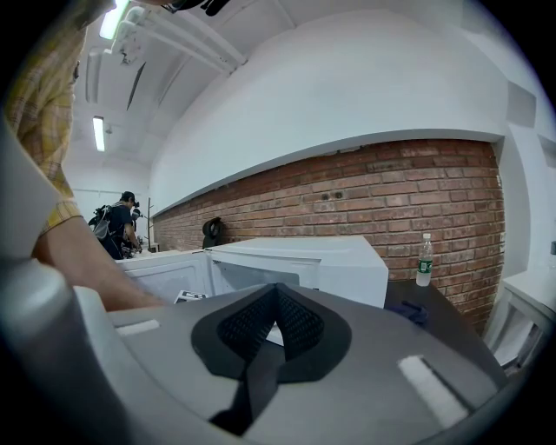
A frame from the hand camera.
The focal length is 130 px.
Q: What's the range from the camera to the brick wall at pixel (365, 192)?
A: The camera is 0.575 meters from the brick wall at pixel (365, 192).
Q: Tell me how far into the scene pixel (362, 121) sits, measured from the camera.
A: Looks like 0.444 meters.
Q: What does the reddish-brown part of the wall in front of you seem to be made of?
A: Bricks
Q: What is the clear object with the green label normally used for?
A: Holding drinking water
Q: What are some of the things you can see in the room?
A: Bottle, white box-like unit, wall, people, ceiling lights, dark blue item
Q: Of the two, the spot at pixel (304, 262) and pixel (256, 219), which one is farther back?
A: Pixel (256, 219) is deeper.
